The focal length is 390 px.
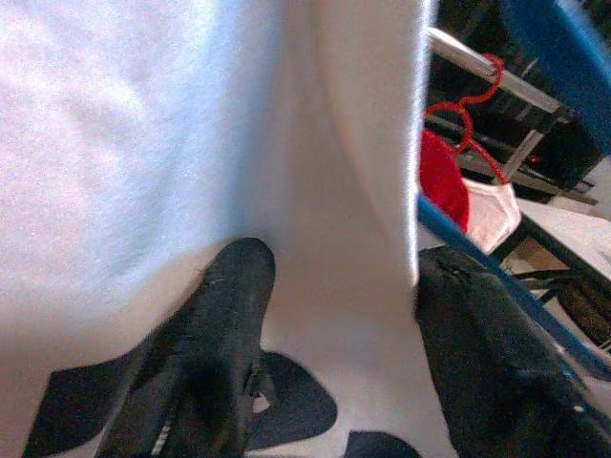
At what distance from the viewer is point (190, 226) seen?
0.094 metres

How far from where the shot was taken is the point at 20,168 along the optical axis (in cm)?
7.4

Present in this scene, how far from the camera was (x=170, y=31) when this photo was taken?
7.6 centimetres

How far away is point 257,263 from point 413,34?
0.179 feet

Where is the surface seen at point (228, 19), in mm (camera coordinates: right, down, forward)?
(-17, -45, 83)

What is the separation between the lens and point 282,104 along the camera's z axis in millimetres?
92

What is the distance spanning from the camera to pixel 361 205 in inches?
3.65

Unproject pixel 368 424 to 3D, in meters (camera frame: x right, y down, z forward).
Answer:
(0.019, 0.060, 0.119)

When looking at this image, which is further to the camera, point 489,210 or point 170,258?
point 489,210

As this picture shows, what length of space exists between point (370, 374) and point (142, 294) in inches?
2.62

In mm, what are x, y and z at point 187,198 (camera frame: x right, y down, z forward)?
(-29, -7, 93)

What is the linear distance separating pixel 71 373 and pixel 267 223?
5.6 cm

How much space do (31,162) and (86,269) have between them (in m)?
0.024

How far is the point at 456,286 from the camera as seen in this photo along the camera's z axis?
0.249 ft

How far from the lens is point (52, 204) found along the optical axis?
0.077 m

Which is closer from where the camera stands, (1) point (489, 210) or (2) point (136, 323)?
(2) point (136, 323)

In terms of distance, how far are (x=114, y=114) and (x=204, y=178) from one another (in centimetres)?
2.4

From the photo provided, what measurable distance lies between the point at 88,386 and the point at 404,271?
75 millimetres

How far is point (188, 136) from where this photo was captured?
3.49 inches

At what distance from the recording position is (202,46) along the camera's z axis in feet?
0.264
